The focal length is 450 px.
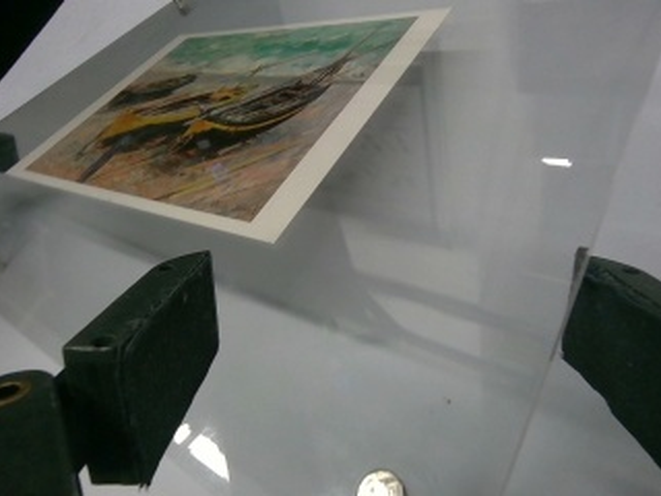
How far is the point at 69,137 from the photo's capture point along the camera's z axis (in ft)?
0.76

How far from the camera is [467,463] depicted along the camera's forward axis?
0.12 meters

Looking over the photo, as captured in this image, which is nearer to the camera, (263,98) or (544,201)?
(544,201)

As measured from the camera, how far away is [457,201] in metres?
0.16

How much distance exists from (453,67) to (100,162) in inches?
6.21

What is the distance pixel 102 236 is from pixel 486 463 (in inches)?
9.08

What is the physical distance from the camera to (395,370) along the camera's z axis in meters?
0.14

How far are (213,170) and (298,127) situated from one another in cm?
3.3

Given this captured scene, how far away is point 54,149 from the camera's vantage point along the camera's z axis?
0.23 metres

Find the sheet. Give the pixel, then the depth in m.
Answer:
[494,153], 0.163 m

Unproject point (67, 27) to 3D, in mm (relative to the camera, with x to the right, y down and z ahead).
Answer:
(-269, -226, 470)

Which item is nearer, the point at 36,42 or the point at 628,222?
the point at 628,222

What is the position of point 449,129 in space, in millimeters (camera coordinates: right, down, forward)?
(48, -48, 178)

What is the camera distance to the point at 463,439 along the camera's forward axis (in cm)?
12.5

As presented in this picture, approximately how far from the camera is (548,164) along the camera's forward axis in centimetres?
15.1

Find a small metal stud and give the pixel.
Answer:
(381,484)

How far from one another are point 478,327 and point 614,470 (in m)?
0.05

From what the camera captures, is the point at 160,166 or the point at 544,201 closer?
the point at 544,201

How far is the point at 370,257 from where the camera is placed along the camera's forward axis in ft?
0.55
